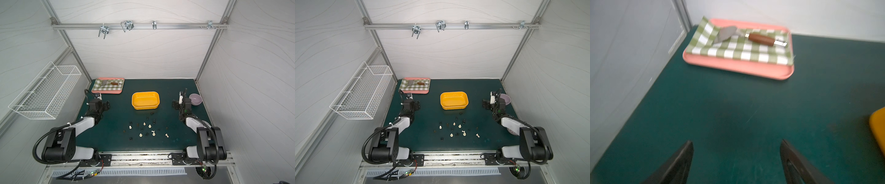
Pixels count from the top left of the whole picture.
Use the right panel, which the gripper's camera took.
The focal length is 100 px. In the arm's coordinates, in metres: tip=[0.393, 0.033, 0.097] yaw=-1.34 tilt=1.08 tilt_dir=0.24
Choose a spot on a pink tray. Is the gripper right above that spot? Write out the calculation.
Pink tray: pixel (733, 66)
Where the gripper would land: (737, 156)
Gap right in the image: about -0.009 m
Gap up in the image: about 0.198 m
Image right, in the arm's axes = (cos(yaw), sin(yaw)) = (cos(-1.34), sin(-1.34)) = (0.229, -0.973)
Image up, in the arm's axes = (-sin(yaw), cos(yaw)) = (0.973, 0.229)
Move = gap right * image right + gap up * image up = -0.009 * (0.229, -0.973) + 0.198 * (0.973, 0.229) = (0.191, 0.054) m
Target = tip + move = (0.393, 0.033) + (0.191, 0.054) = (0.584, 0.087) m
Length of the move = sqrt(0.191^2 + 0.054^2) = 0.198 m
Lined up (within 0.02 m)? 0.198 >= 0.02, so no
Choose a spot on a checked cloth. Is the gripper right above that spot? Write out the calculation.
Checked cloth: pixel (749, 55)
Where the gripper would land: (737, 156)
Gap right in the image: about 0.037 m
Gap up in the image: about 0.228 m
Image right, in the arm's axes = (cos(yaw), sin(yaw)) = (cos(-1.34), sin(-1.34)) = (0.229, -0.973)
Image up, in the arm's axes = (-sin(yaw), cos(yaw)) = (0.973, 0.229)
Move = gap right * image right + gap up * image up = 0.037 * (0.229, -0.973) + 0.228 * (0.973, 0.229) = (0.230, 0.016) m
Target = tip + move = (0.393, 0.033) + (0.230, 0.016) = (0.623, 0.049) m
Length of the move = sqrt(0.230^2 + 0.016^2) = 0.231 m
Lined up (within 0.02 m)? 0.231 >= 0.02, so no
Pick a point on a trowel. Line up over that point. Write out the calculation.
Trowel: pixel (761, 39)
Where the gripper would land: (737, 156)
Gap right in the image: about 0.076 m
Gap up in the image: about 0.288 m
Image right, in the arm's axes = (cos(yaw), sin(yaw)) = (cos(-1.34), sin(-1.34)) = (0.229, -0.973)
Image up, in the arm's axes = (-sin(yaw), cos(yaw)) = (0.973, 0.229)
Move = gap right * image right + gap up * image up = 0.076 * (0.229, -0.973) + 0.288 * (0.973, 0.229) = (0.298, -0.008) m
Target = tip + move = (0.393, 0.033) + (0.298, -0.008) = (0.691, 0.025) m
Length of the move = sqrt(0.298^2 + (-0.008)^2) = 0.298 m
Lined up already (within 0.02 m)? 0.298 >= 0.02, so no
